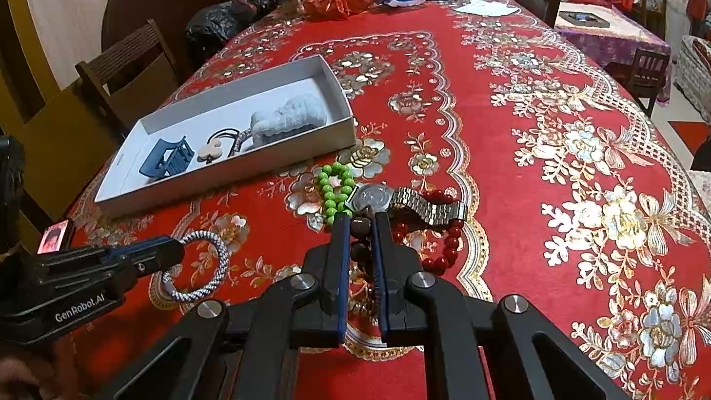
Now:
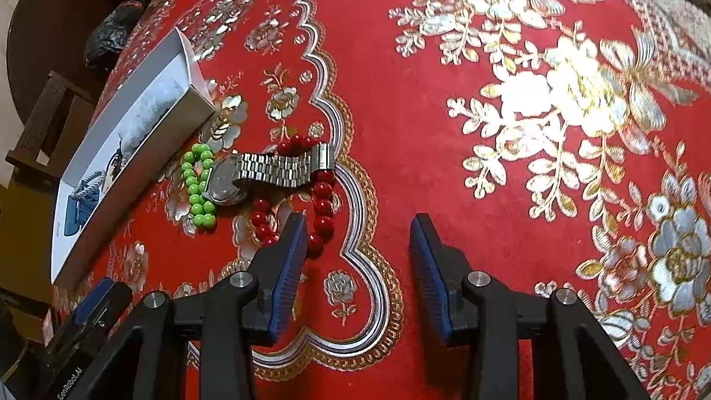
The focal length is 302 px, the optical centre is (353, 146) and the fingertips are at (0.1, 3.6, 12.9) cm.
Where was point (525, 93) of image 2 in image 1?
[588, 213]
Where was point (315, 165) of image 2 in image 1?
[454, 214]
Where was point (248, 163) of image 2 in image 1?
[407, 196]
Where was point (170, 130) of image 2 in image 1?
[316, 142]
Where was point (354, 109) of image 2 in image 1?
[481, 188]
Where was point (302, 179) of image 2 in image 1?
[440, 221]
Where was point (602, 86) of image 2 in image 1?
[633, 221]
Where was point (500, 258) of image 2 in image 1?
[555, 301]
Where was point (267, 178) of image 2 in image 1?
[418, 211]
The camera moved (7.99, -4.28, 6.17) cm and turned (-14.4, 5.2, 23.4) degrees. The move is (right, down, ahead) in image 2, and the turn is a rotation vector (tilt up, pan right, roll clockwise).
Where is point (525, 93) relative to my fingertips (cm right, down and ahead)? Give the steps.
Match in image 1: (588, 213)
Lens distortion: noticeable, but triangulation still works here
Without the rotation = (588, 213) rotated by (14.4, -5.2, -23.4) degrees = (542, 48)
Parallax in y = 48 - 93 = -45 px
Pixels from centre = 48 - 146 = -98 px
Depth = (focal length × move down - pixels from centre × move ahead) / parallax = (302 × (-4.28) - (-98) × 6.17) / (-45) = (-1292.56 - (-604.66)) / (-45) = -687.9 / (-45) = 15.3 cm
Right of the camera ≈ 10.1 cm
Down from the camera ≈ -3.1 cm
From the fingertips = (right, down, depth) - fingertips = (10.1, -3.1, 15.3) - (0.1, 3.6, 12.9) = (10.0, -6.7, 2.4) cm
Would the fingertips close on that exact spot? no
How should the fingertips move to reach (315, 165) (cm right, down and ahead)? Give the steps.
Match in image 1: (454, 214)
Lens distortion: too large to triangulate
Estimated depth ≈ 16.0 cm
Right of the camera = (x - centre x) × depth / focal length = (315 - 353) × 16.0 / 302 = -2.0 cm
Down from the camera = (y - centre y) × depth / focal length = (165 - 146) × 16.0 / 302 = 1.0 cm
From the fingertips = (right, down, depth) - fingertips = (-2.0, 1.0, 16.0) - (0.1, 3.6, 12.9) = (-2.1, -2.6, 3.1) cm
Would the fingertips close on that exact spot? no
